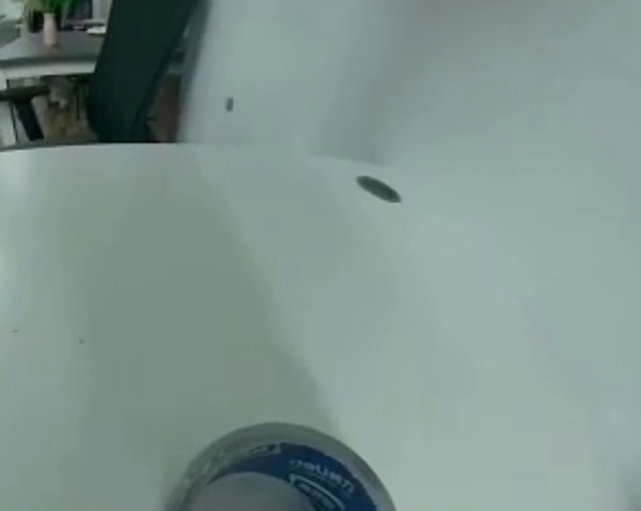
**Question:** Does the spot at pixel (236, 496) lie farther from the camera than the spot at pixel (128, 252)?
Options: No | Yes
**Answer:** No

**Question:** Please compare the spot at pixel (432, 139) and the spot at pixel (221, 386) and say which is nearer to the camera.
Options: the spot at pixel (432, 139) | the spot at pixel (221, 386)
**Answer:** the spot at pixel (221, 386)

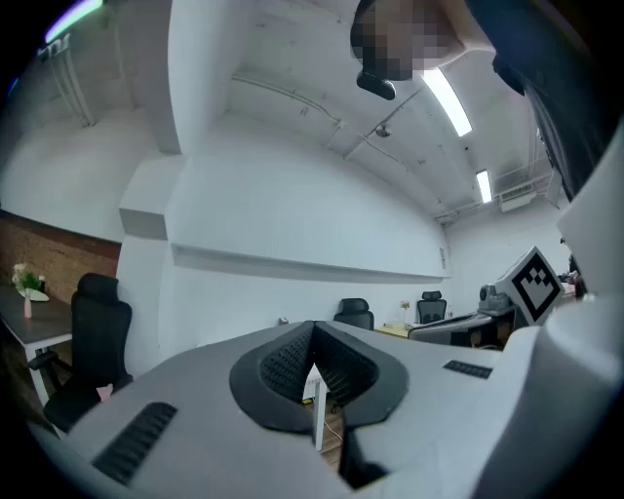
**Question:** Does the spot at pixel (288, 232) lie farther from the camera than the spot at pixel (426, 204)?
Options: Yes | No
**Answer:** No

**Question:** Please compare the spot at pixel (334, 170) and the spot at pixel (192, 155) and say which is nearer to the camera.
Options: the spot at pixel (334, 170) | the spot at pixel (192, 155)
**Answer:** the spot at pixel (192, 155)

